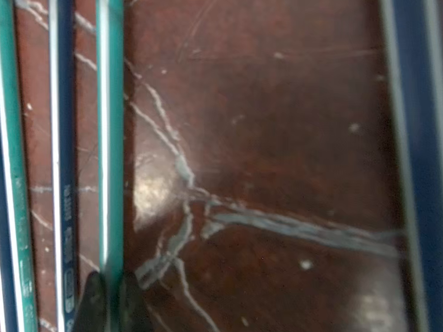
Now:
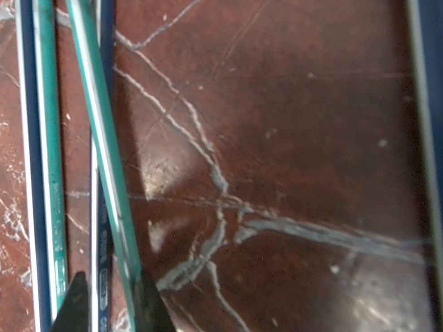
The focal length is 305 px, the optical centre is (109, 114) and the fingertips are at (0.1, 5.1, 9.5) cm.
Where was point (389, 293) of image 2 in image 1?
[362, 289]
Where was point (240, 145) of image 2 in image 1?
[206, 133]
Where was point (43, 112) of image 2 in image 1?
[3, 102]
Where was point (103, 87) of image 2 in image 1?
[64, 74]
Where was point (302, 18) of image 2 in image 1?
out of view
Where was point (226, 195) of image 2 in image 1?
[192, 187]
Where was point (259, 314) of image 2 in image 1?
[229, 314]
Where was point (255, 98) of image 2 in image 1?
[220, 81]
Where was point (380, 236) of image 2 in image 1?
[352, 228]
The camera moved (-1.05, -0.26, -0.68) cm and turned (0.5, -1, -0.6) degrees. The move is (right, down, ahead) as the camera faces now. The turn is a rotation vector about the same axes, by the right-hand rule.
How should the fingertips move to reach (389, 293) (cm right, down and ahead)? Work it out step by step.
In image 1: (362, 289)
Lens distortion: small
With the camera's turn undone = (362, 289) rotated by (-0.5, 1, 0.6) degrees = (371, 298)
Parallax in x = 371 - 389 = -18 px
Pixels from centre = 371 - 109 = 262 px
Depth = (focal length * move right - pixels from centre * move ahead) / parallax = (305 * (-1.05) - 262 * (-0.68)) / (-18) = (-320.25 - (-178.16)) / (-18) = -142.09 / (-18) = 7.9 cm
Right of the camera ~ 7.3 cm
Down from the camera ~ 4.3 cm
From the fingertips = (right, down, depth) - fingertips = (7.3, 4.3, 7.9) - (0.1, 5.1, 9.5) = (7.2, -0.8, -1.6) cm
Between the fingers? no
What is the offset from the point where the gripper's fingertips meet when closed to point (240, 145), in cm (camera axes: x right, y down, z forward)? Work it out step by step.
In image 1: (206, 133)
Lens distortion: small
With the camera's turn undone = (206, 133) rotated by (-0.5, 1, 0.6) degrees = (212, 137)
Parallax in x = 212 - 240 = -28 px
Pixels from centre = 212 - 109 = 103 px
Depth = (focal length * move right - pixels from centre * move ahead) / parallax = (305 * (-1.05) - 103 * (-0.68)) / (-28) = (-320.25 - (-70.04)) / (-28) = -250.21 / (-28) = 8.9 cm
Right of the camera = (x - centre x) * depth / focal length = (240 - 109) * 8.9 / 305 = 3.8 cm
Down from the camera = (y - centre y) * depth / focal length = (145 - 114) * 8.9 / 305 = 0.9 cm
From the fingertips = (right, down, depth) - fingertips = (3.8, 0.9, 8.9) - (0.1, 5.1, 9.5) = (3.7, -4.2, -0.6) cm
Between the fingers? no
